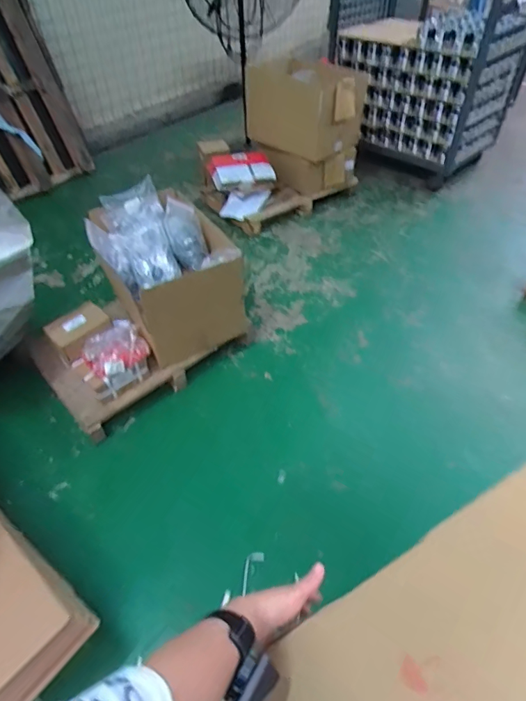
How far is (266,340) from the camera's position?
1.884m

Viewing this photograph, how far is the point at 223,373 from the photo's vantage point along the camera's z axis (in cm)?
178.2

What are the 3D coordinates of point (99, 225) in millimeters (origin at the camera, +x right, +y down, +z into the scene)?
(-639, -489, 1722)

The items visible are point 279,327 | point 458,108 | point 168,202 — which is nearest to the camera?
point 168,202

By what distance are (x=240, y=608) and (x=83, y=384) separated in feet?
4.006

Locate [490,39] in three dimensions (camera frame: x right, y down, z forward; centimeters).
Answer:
(115.0, -157.1, 222.0)

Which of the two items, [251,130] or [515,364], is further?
[251,130]

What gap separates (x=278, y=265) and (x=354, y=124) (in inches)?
34.99

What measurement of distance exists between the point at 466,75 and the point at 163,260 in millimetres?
1908

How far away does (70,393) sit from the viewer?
1.555m

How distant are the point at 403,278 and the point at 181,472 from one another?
4.571 feet

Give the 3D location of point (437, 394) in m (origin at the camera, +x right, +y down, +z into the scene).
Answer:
(0.678, 0.172, 1.711)

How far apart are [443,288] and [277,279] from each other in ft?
2.609

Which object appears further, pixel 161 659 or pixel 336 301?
pixel 336 301

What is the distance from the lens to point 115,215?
1.696m

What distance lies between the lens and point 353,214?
259.5 centimetres

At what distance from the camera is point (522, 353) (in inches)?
70.51

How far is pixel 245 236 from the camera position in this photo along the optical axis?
2445 millimetres

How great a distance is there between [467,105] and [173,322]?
2.036m

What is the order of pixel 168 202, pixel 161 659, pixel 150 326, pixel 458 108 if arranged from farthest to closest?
pixel 458 108 > pixel 168 202 > pixel 150 326 > pixel 161 659

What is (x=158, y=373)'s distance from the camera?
1.679 m

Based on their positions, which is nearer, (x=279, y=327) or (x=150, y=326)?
(x=150, y=326)

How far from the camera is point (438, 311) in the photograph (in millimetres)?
2003
